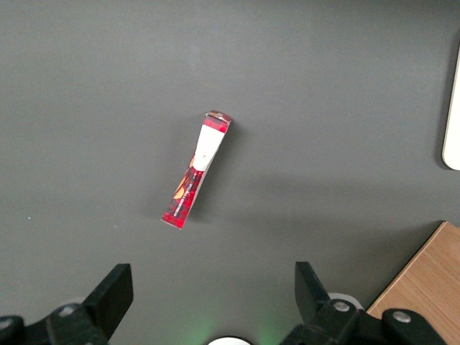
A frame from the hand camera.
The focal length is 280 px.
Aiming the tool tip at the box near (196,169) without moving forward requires 4.5 centimeters to the left and 1.2 centimeters up.
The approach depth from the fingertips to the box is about 30.9 centimeters.
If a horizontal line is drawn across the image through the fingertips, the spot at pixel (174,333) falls below it.
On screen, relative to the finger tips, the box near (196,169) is higher.
